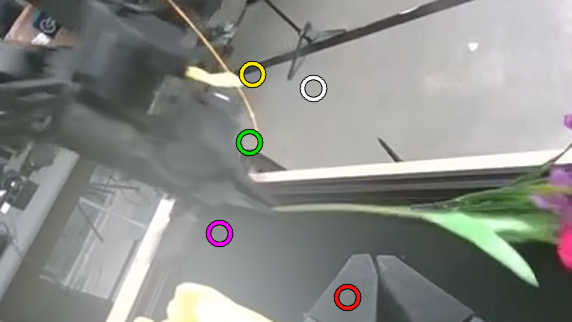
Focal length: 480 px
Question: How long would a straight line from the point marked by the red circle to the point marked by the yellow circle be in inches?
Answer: 121.6

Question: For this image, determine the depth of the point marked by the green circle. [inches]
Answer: 105.7

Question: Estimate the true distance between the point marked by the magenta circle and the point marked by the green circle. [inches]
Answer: 76.8

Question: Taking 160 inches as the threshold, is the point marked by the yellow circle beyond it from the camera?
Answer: nope

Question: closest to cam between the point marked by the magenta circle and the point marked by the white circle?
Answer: point marked by the magenta circle

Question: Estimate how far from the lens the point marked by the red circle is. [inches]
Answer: 3.1

